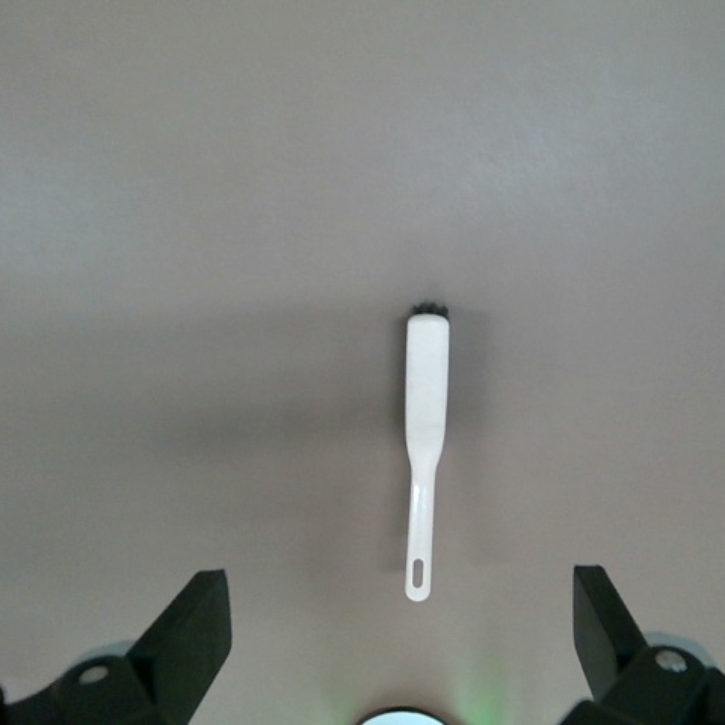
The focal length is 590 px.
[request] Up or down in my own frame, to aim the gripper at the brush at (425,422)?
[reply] down
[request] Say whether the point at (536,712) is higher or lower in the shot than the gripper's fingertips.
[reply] lower
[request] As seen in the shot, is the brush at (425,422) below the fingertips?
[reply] nope
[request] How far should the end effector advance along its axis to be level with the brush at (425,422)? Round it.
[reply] ~0.39 metres
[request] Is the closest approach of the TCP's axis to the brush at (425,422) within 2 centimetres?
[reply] nope
